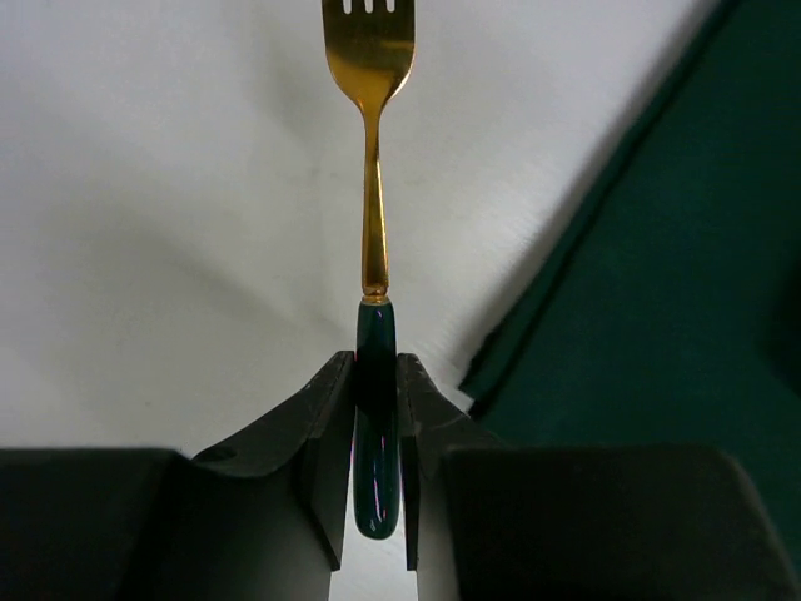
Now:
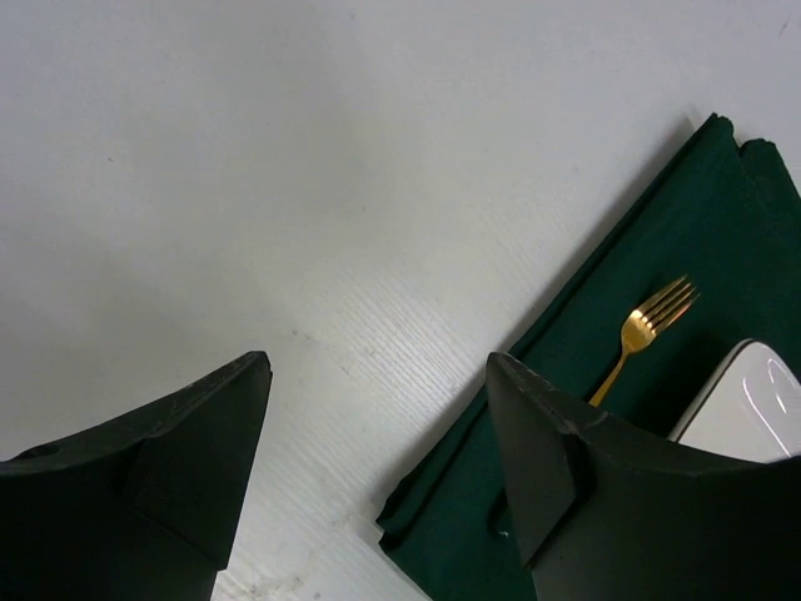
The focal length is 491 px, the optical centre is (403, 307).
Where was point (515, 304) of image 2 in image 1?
[616, 76]
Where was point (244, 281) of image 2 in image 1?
[239, 119]
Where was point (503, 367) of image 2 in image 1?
on the gripper
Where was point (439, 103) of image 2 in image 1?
out of view
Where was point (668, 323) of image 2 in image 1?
out of view
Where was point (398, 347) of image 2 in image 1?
[452, 167]
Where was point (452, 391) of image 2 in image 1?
[538, 214]
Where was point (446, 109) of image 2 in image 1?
out of view
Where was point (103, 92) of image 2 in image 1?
out of view
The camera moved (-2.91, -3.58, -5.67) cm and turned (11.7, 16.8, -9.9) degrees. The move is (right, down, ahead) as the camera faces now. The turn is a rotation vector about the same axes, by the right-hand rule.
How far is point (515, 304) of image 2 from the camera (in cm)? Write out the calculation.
Match in image 1: (616, 76)
Lens distortion: small
Without the rotation = (616, 76) rotated by (-11.7, -16.8, 9.9) degrees = (476, 225)
Shift in y = 225 - 304 = -79 px
Pixels from centre = 225 - 307 = -82 px
Depth = (focal length * move down - pixels from centre * move ahead) / shift = (491 * (-3.58) - (-82) * (-5.67)) / (-79) = (-1757.78 - 464.94) / (-79) = -2222.72 / (-79) = 28.1 cm
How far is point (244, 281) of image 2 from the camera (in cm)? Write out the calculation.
Match in image 1: (239, 119)
Lens distortion: small
Without the rotation = (239, 119) rotated by (-11.7, -16.8, 9.9) degrees = (106, 169)
Shift in x = 106 - 244 = -138 px
Pixels from centre = 106 - 403 = -297 px
Depth = (focal length * move right - pixels from centre * move ahead) / shift = (491 * (-2.91) - (-297) * (-5.67)) / (-138) = (-1428.81 - 1683.99) / (-138) = -3112.8 / (-138) = 22.6 cm
